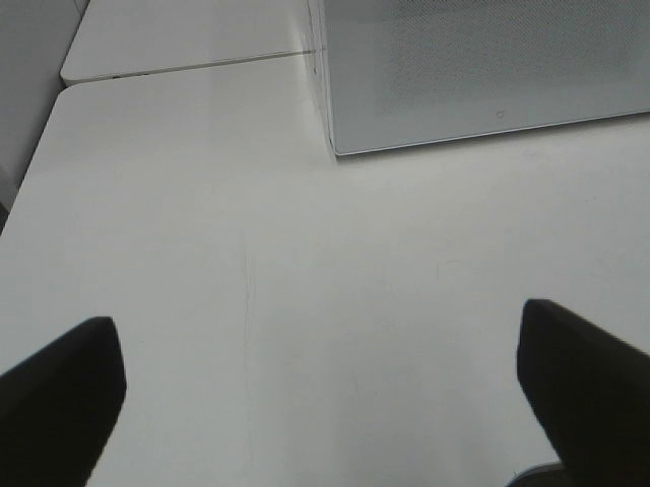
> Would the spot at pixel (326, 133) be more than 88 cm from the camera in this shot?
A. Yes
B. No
B. No
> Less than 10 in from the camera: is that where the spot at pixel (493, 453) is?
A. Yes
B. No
B. No
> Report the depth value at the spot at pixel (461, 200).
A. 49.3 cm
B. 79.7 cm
A. 49.3 cm
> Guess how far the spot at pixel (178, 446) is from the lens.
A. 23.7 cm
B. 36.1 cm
B. 36.1 cm
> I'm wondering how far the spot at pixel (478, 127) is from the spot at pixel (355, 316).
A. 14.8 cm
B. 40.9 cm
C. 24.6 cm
C. 24.6 cm
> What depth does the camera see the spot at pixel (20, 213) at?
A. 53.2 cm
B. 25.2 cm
A. 53.2 cm
